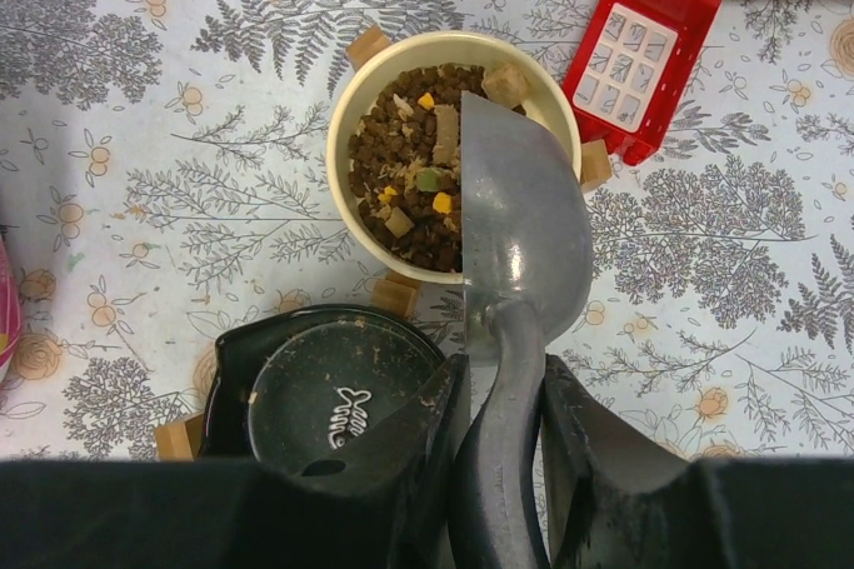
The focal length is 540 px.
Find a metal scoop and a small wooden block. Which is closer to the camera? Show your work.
Metal scoop: at (525, 218), depth ≈ 14.8 cm
Small wooden block: at (370, 43), depth ≈ 27.2 cm
Depths: 14.8 < 27.2
Closer to the camera: metal scoop
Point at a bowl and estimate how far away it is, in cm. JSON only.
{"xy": [429, 49], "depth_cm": 27.3}
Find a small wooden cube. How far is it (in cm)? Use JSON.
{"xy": [179, 435], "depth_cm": 26.2}
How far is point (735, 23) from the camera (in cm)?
34.0
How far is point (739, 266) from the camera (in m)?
0.34
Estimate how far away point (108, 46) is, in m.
0.30
